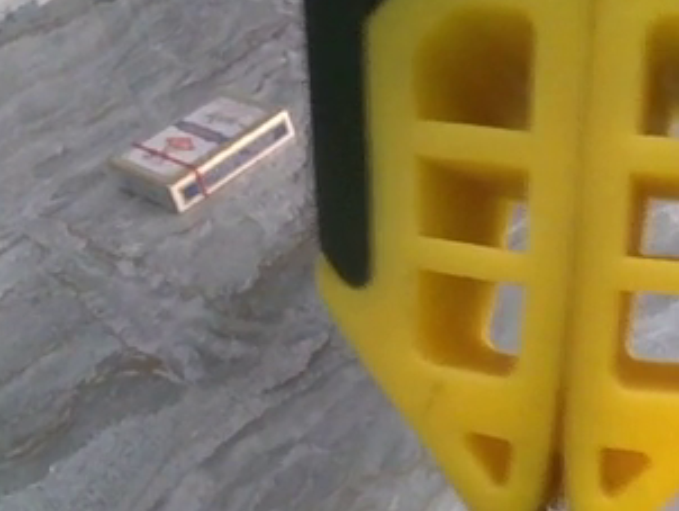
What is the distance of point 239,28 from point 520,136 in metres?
0.64

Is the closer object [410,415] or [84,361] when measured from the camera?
[410,415]

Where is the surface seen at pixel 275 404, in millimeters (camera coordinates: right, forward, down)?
(-26, 372, 62)

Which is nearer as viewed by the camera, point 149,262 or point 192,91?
point 149,262

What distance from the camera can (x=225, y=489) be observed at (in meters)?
0.34

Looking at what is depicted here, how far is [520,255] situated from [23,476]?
1.113 feet

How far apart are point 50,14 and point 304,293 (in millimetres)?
479

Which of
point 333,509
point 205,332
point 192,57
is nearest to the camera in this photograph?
point 333,509

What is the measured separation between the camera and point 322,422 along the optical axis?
35.8 centimetres

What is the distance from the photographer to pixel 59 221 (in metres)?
0.52

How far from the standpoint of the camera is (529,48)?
0.08 metres

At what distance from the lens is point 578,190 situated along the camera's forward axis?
0.247 ft

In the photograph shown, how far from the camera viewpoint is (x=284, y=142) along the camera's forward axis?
1.750ft

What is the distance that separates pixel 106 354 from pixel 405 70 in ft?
1.20

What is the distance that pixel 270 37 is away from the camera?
661 mm

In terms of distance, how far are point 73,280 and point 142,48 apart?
0.27m

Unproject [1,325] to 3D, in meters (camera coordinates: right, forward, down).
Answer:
(-0.163, 0.459, 0.035)

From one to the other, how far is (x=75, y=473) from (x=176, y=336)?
0.08 meters

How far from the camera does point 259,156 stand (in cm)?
52.6

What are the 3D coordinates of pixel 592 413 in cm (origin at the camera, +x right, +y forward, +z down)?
(2.4, 8.1, 1.5)

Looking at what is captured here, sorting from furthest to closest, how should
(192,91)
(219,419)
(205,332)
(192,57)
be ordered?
(192,57) > (192,91) > (205,332) > (219,419)

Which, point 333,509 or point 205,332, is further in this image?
point 205,332

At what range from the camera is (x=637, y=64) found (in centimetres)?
7.0
